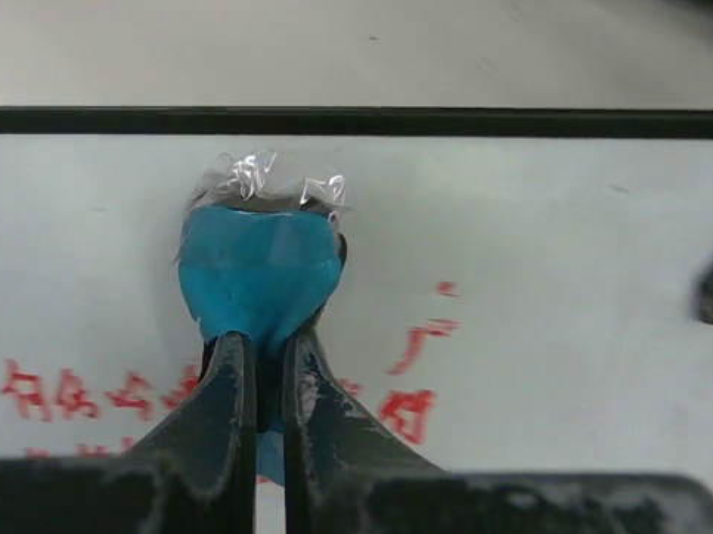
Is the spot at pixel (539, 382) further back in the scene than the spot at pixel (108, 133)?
yep
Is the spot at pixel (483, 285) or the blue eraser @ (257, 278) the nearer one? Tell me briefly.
It's the blue eraser @ (257, 278).
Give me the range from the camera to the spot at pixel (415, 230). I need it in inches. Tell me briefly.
The depth is 5.8 inches.
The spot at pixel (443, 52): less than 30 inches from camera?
yep
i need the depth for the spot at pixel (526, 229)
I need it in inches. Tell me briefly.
That's 5.8 inches.
